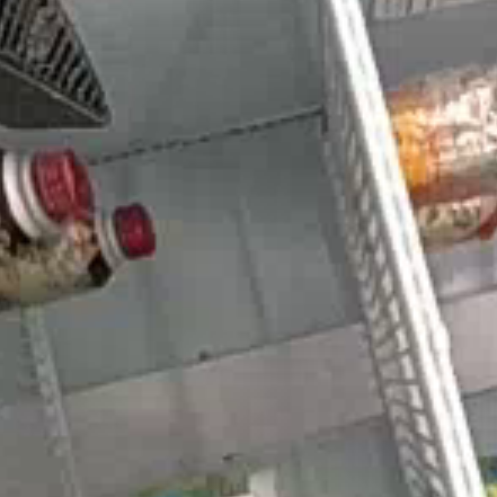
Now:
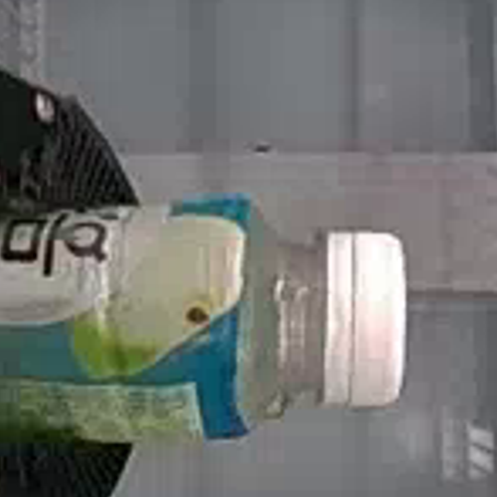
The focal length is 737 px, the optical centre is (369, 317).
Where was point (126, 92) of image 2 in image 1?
[105, 340]
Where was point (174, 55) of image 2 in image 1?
[130, 308]
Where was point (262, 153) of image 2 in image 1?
[203, 362]
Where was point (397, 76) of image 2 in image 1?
[281, 285]
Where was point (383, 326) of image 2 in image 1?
out of view
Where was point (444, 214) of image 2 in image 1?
[332, 373]
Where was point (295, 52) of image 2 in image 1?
[210, 286]
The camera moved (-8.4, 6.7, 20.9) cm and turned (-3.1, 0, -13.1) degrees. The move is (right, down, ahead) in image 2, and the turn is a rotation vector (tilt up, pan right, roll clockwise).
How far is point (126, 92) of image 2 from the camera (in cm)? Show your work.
Match in image 1: (105, 340)
Lens distortion: small
With the camera's turn undone = (105, 340) rotated by (3.1, 0, 13.1) degrees = (111, 240)
Disparity in y = 240 − 92 = 148 px
Pixels from centre = 240 − 317 = -77 px
Depth = (focal length × move down − pixels from centre × move ahead) ÷ disparity = (737 × 6.7 − (-77) × 20.9) ÷ 148 = (4937.9 − (-1609.3)) ÷ 148 = 6547.2 ÷ 148 = 44.2 cm
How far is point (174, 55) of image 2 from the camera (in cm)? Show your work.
Match in image 1: (130, 308)
Lens distortion: small
With the camera's turn undone = (130, 308) rotated by (3.1, 0, 13.1) degrees = (142, 214)
Disparity in y = 214 − 55 = 159 px
Pixels from centre = 214 − 317 = -103 px
Depth = (focal length × move down − pixels from centre × move ahead) ÷ disparity = (737 × 6.7 − (-103) × 20.9) ÷ 159 = (4937.9 − (-2152.7)) ÷ 159 = 7090.6 ÷ 159 = 44.6 cm
